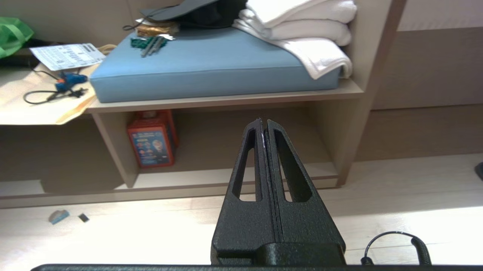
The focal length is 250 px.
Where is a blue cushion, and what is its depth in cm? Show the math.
Location: (217, 62)
Edge pixels: (96, 69), (295, 57)
Size in the image = √((295 - 96)² + (69 - 57)²) = 199 px
Actual size ≈ 56.2 cm
Depth = focal length · actual size / size in the image = 250 · 56.2 / 199 = 70.6 cm
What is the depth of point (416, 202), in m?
0.907
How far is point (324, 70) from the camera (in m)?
0.676
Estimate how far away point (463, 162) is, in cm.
105.2
